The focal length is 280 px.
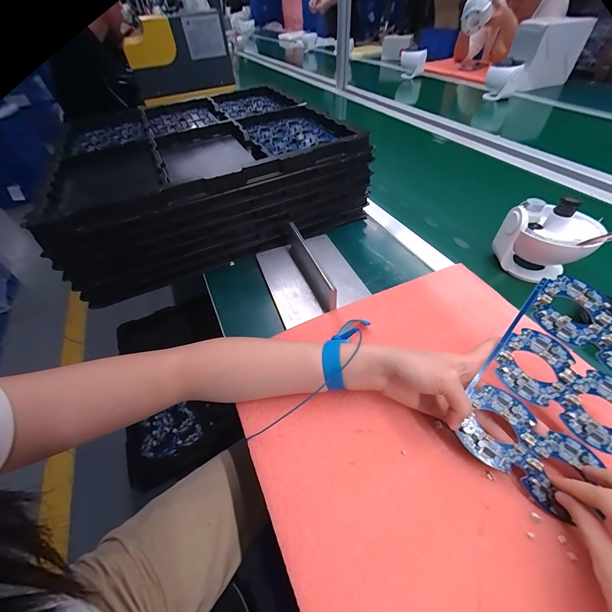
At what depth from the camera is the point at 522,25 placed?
3.280 ft

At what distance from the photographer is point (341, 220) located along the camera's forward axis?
564 millimetres

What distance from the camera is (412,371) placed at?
0.263 m

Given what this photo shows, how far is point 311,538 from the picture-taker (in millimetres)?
243

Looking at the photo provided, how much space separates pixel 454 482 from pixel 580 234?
38.7 centimetres

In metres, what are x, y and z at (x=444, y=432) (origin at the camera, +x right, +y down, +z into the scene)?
(0.144, 0.131, 0.294)

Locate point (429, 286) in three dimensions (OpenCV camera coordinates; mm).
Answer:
(179, -28, 410)

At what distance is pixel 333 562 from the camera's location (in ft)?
0.761

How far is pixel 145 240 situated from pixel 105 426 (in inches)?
10.76

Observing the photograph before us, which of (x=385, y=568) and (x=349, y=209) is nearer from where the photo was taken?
(x=385, y=568)

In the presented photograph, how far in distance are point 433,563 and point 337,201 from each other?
0.507 metres

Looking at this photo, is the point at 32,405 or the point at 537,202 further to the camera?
the point at 537,202

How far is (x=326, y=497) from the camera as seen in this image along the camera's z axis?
10.29 inches

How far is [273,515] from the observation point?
0.257 metres

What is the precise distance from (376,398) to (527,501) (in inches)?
5.99

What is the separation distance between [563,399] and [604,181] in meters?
0.671

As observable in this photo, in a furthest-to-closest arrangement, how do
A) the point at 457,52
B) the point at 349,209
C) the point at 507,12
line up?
the point at 457,52, the point at 507,12, the point at 349,209

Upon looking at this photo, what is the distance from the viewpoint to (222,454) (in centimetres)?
52.4

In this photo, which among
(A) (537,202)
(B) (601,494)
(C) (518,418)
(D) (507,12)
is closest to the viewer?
(B) (601,494)

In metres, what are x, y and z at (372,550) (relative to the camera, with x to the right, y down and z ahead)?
(0.055, 0.203, 0.235)

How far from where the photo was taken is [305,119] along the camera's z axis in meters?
0.610

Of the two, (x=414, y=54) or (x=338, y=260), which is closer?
(x=338, y=260)

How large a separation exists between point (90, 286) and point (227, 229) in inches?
8.76
